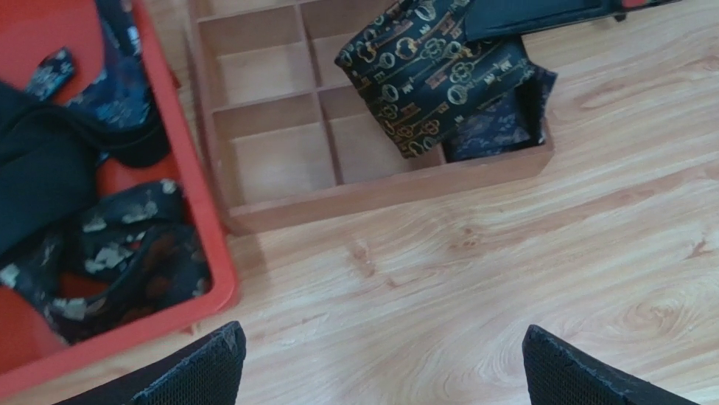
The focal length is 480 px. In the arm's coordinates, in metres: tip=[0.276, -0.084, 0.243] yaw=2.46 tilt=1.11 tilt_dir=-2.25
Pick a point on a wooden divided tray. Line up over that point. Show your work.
Wooden divided tray: at (272, 166)
Spot straight below the gripper: (386, 365)
Gap right in the image ≈ -0.100 m
Gap up in the image ≈ 0.169 m
Image right, in the arm's axes = (cos(yaw), sin(yaw)) = (cos(2.46), sin(2.46)) = (-0.777, 0.630)
Image up, in the arm's axes = (-sin(yaw), cos(yaw)) = (-0.630, -0.777)
Move = gap right · image right + gap up · image up = -0.100 · (-0.777, 0.630) + 0.169 · (-0.630, -0.777) = (-0.029, -0.194) m
Goal = tip + move = (0.276, -0.084) + (-0.029, -0.194) = (0.247, -0.278) m
Length of the move = √((-0.029)² + (-0.194)²) = 0.196 m
Lined up already (within 0.02 m)? 0.196 ≥ 0.02, so no
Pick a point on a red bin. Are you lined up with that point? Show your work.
Red bin: at (222, 277)
Spot straight below the gripper: (386, 365)
Gap right in the image ≈ -0.108 m
Gap up in the image ≈ 0.053 m
Image right, in the arm's axes = (cos(yaw), sin(yaw)) = (cos(2.46), sin(2.46)) = (-0.777, 0.630)
Image up, in the arm's axes = (-sin(yaw), cos(yaw)) = (-0.630, -0.777)
Move = gap right · image right + gap up · image up = -0.108 · (-0.777, 0.630) + 0.053 · (-0.630, -0.777) = (0.051, -0.109) m
Goal = tip + move = (0.276, -0.084) + (0.051, -0.109) = (0.327, -0.193) m
Length of the move = √(0.051² + (-0.109)²) = 0.120 m
Lined up (within 0.02 m)? 0.120 ≥ 0.02, so no
